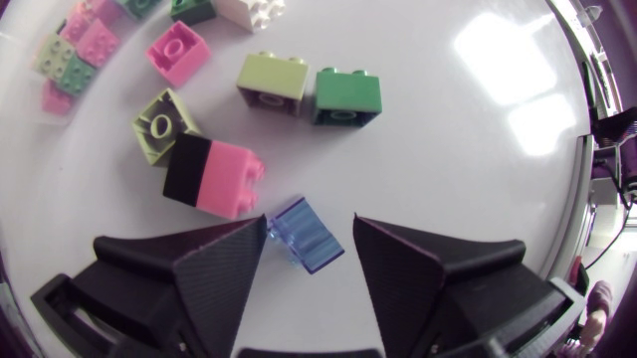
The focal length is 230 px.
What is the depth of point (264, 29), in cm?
13.3
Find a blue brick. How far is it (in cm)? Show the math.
Position in the image: (305, 235)
Endpoints: (290, 249), (323, 223)
Span in pixels = √((323 - 290)² + (249 - 223)²) = 42 px
True span ≈ 1.8 cm
Distance from the camera = focal length × true span / span in pixels = 230 × 1.8 / 42 = 9.9 cm
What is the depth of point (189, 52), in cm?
10.7
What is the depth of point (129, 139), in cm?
12.0
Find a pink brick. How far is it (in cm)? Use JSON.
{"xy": [177, 52], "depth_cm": 10.7}
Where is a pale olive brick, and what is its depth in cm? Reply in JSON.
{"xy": [162, 124], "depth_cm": 10.7}
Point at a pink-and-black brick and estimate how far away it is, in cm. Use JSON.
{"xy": [211, 176], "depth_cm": 9.3}
